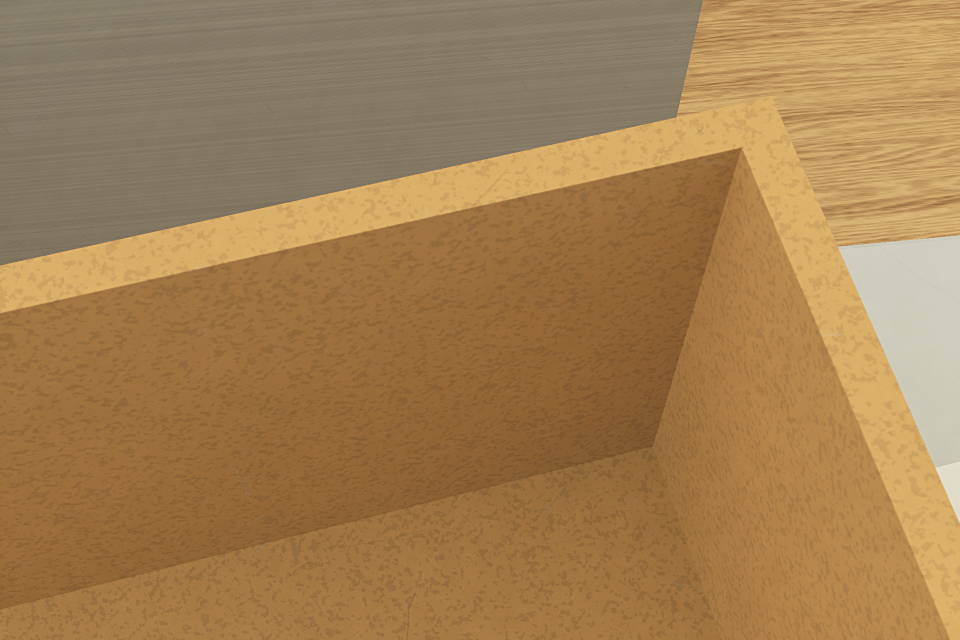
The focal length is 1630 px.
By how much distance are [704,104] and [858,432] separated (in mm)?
1360

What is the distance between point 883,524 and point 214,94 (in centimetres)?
67.2

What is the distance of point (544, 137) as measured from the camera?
0.932 meters

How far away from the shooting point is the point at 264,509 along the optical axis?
13.01 inches

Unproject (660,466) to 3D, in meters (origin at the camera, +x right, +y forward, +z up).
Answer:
(0.040, 0.357, -0.032)

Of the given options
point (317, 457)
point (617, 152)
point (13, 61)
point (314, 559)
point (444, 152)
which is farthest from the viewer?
point (444, 152)

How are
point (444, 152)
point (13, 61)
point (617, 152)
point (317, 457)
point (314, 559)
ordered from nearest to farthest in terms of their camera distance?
1. point (617, 152)
2. point (317, 457)
3. point (314, 559)
4. point (13, 61)
5. point (444, 152)

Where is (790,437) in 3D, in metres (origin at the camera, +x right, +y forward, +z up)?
(0.051, 0.266, -0.019)

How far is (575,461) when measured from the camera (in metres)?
0.355

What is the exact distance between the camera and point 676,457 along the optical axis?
341 mm

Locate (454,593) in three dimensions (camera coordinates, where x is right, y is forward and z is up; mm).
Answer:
(-5, 342, -58)

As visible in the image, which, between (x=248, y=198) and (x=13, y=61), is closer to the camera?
(x=13, y=61)

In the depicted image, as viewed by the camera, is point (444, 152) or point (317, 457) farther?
point (444, 152)

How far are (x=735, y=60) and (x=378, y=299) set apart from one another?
1.375 m

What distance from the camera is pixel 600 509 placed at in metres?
0.352

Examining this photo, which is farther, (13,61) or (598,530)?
(13,61)

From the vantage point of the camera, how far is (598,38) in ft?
2.808

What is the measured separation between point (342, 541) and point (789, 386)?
12.3cm

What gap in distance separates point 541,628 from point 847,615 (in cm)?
9.5

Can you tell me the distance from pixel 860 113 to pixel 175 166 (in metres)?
0.854

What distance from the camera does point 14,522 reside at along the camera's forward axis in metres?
0.303

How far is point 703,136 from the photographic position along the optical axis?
0.844 ft

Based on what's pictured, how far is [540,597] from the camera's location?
343 millimetres
